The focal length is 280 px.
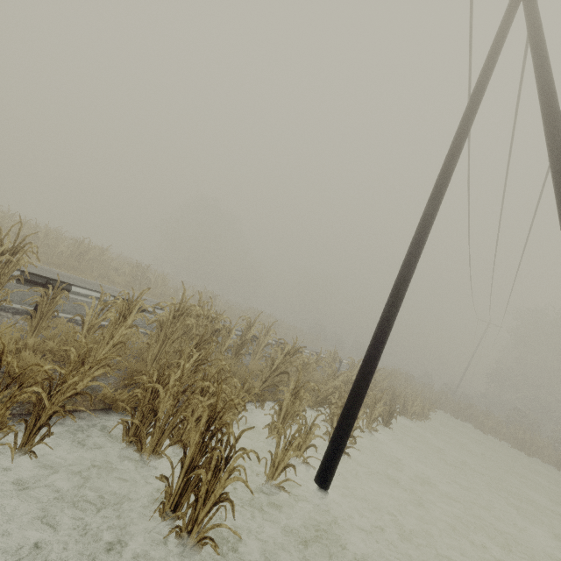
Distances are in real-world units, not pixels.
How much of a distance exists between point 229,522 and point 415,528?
444cm

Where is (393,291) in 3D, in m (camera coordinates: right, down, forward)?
(2.12, 0.21, 5.27)

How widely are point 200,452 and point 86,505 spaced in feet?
4.45

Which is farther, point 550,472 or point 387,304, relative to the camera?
point 550,472

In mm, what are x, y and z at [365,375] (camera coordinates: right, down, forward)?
(1523, 1713, 5051)

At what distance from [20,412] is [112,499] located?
164 centimetres

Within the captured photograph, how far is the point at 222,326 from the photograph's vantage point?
289 inches

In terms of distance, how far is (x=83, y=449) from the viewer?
12.6ft

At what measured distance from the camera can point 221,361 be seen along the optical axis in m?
4.89

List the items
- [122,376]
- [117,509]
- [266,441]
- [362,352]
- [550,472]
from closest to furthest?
[117,509] < [122,376] < [266,441] < [550,472] < [362,352]

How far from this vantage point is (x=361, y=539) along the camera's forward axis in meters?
4.70

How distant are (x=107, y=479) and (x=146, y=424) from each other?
72 cm

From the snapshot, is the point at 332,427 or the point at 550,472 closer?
the point at 332,427

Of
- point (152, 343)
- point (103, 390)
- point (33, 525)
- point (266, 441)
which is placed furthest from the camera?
point (266, 441)

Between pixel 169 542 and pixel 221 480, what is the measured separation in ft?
3.47

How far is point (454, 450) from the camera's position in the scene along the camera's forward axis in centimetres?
1489

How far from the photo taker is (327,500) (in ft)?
17.7

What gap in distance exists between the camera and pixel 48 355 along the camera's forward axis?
430 cm

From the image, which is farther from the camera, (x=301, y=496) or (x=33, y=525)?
(x=301, y=496)

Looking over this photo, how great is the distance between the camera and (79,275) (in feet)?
45.4
